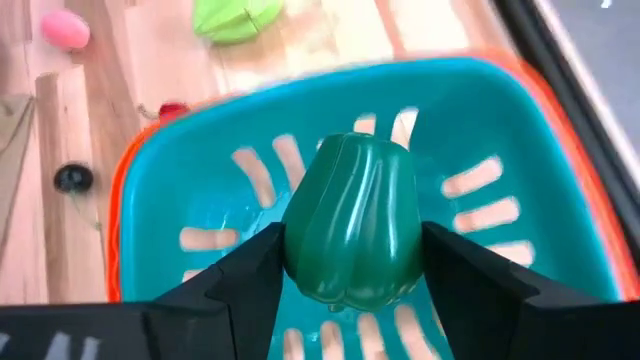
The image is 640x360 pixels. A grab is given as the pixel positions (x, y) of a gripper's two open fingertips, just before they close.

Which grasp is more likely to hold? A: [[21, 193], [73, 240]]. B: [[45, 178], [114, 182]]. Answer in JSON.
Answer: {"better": "B", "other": "misses"}

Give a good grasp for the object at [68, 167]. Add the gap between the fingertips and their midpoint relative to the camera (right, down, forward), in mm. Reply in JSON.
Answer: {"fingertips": [[66, 208], [92, 154]], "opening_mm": 46, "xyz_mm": [-196, 0, 255]}

